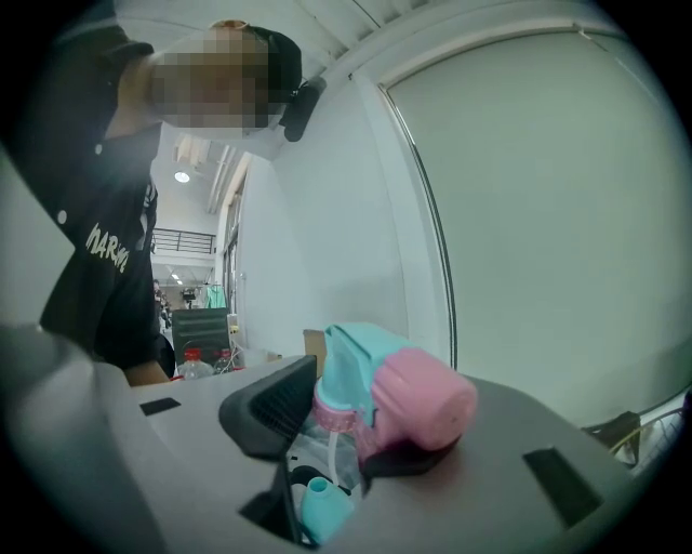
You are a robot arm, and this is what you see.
Estimate how far point (252, 279) lies from point (383, 215) in the physical scene. Answer: 1.50 meters
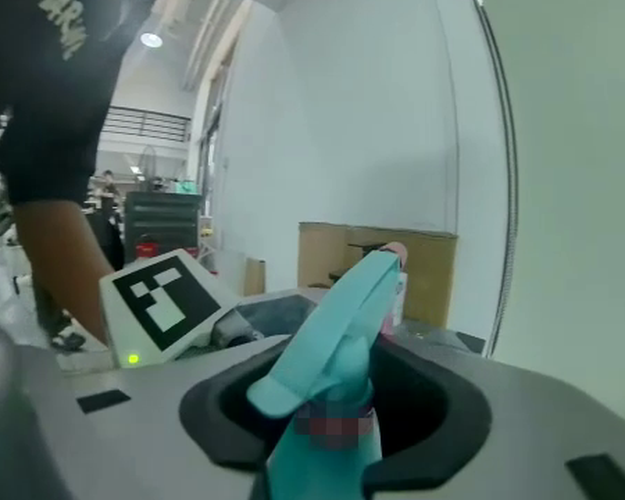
Estimate how far point (197, 331) lies from point (284, 309) in the physical scene. Answer: 0.47 meters
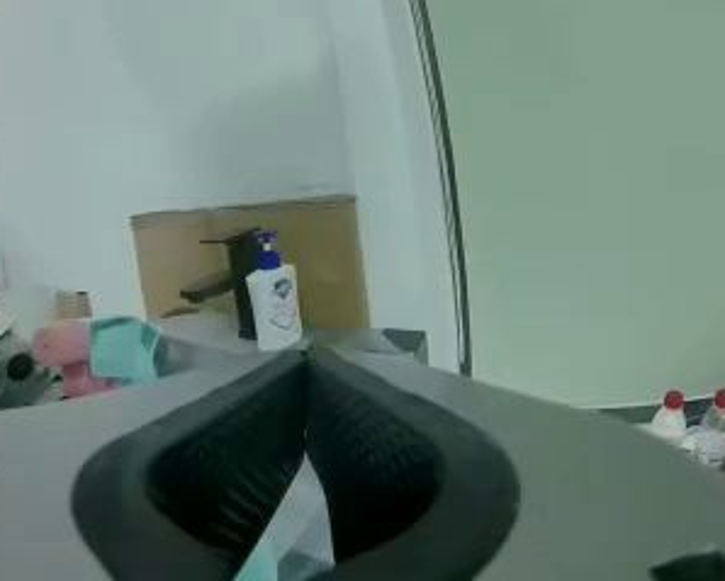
Estimate how far point (570, 144) lies from point (190, 1) in the physical scene. Answer: 0.81 meters
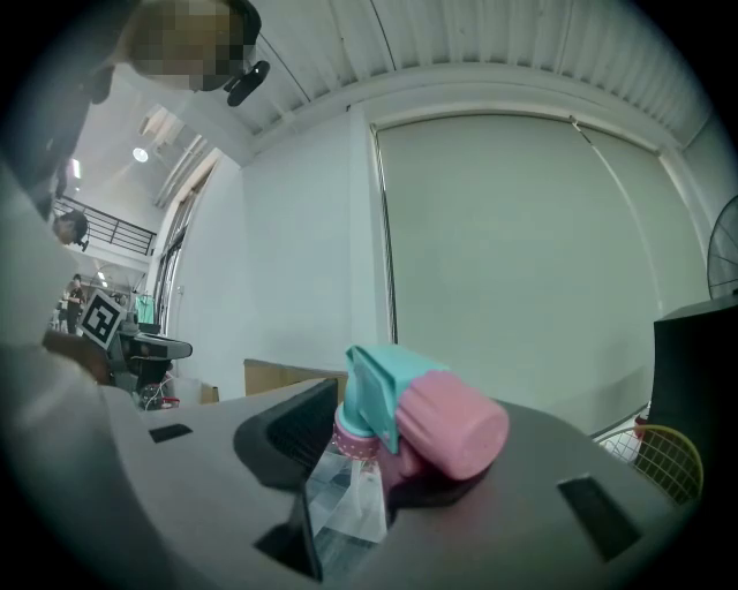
Estimate how far point (311, 226) lies from point (341, 133) in the physical scene. Answer: 0.72 meters
